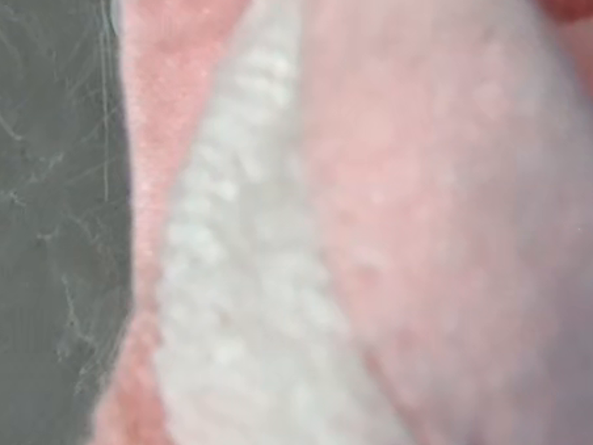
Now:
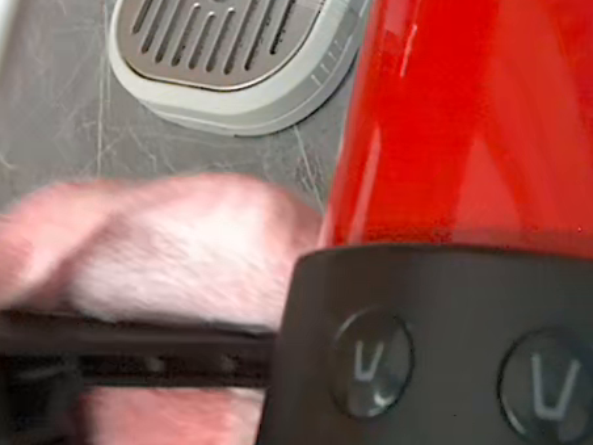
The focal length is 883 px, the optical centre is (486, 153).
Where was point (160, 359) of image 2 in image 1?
moved
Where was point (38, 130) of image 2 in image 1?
[44, 102]
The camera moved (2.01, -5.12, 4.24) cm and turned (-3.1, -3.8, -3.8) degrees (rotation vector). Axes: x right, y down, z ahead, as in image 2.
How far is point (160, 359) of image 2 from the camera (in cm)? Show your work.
Match in image 1: it moved, so can't triangulate
Estimated depth ≈ 17.8 cm
